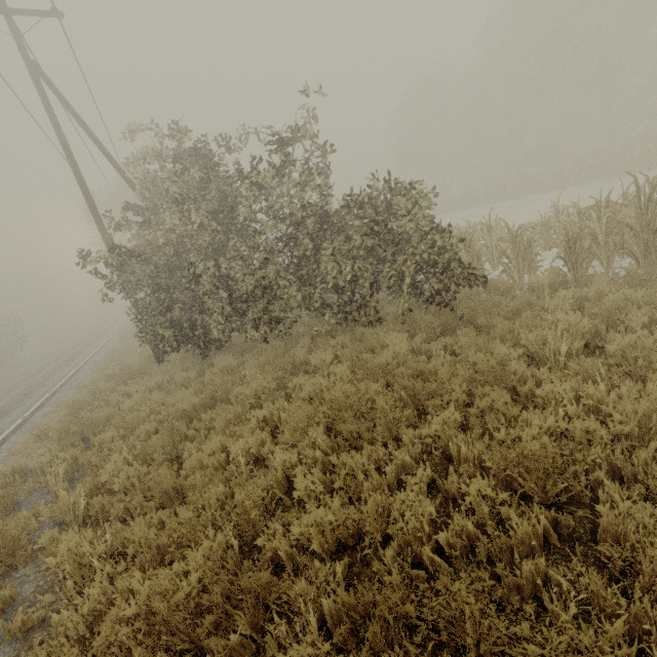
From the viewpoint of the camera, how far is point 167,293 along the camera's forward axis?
10.6 metres

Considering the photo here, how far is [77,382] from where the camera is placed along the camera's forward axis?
15406 mm

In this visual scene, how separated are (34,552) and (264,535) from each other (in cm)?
353

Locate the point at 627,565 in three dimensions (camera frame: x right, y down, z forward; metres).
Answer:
(2.19, 1.73, 2.41)

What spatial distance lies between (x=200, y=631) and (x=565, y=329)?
5982mm

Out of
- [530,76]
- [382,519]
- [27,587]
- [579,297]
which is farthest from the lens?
[530,76]

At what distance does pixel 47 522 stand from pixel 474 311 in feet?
27.2

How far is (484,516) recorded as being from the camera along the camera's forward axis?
115 inches

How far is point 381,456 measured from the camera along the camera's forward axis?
417cm

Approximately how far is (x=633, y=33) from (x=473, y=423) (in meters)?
34.8

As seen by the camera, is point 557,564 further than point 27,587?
No

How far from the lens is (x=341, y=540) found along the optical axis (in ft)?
11.2

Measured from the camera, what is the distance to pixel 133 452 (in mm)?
5918

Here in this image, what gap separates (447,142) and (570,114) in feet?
46.9

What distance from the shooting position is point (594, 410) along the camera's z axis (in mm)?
3637

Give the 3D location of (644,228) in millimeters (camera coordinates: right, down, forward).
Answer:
(6257, -1984, 6512)

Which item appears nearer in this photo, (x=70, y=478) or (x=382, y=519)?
(x=382, y=519)

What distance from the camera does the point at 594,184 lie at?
2095 cm

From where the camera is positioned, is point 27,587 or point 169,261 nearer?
point 27,587

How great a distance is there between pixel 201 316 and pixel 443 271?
7.22 metres

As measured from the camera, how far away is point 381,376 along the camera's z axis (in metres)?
5.82

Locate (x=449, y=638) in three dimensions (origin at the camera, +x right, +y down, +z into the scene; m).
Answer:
(0.88, 2.25, 2.39)

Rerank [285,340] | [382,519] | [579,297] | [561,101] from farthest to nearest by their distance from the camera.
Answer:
[561,101] → [285,340] → [579,297] → [382,519]
